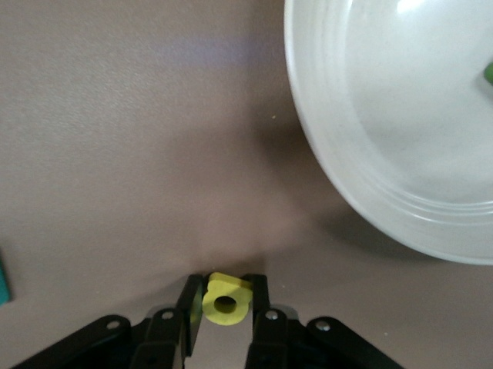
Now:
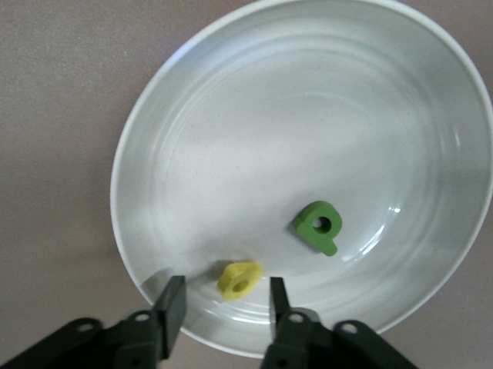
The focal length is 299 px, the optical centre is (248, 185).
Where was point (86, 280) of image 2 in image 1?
[219, 175]
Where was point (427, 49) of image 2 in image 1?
out of view
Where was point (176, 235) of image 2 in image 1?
[339, 92]
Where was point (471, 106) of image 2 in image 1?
out of view
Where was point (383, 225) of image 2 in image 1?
out of view
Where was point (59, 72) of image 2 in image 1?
out of view
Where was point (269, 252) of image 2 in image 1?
[451, 119]
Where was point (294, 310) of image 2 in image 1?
on the gripper
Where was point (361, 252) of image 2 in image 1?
out of view
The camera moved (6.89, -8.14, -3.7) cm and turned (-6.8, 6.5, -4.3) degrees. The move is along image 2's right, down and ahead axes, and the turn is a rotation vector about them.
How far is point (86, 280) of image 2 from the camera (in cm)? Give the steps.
In image 1: (219, 175)
Lens distortion: small
With the camera's turn undone = (219, 175) rotated by (6.8, -6.5, 4.3) degrees = (186, 135)
Shift in y = 135 - 280 = -145 px
Pixels from centre = 135 - 185 = -50 px
Depth = (focal length * move down - pixels from centre * move ahead) / shift = (299 * (-8.14) - (-50) * (-3.7)) / (-145) = (-2433.86 - 185) / (-145) = -2618.86 / (-145) = 18.1 cm
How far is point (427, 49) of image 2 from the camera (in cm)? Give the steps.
In image 1: out of view, so can't triangulate
Depth ≈ 13.5 cm
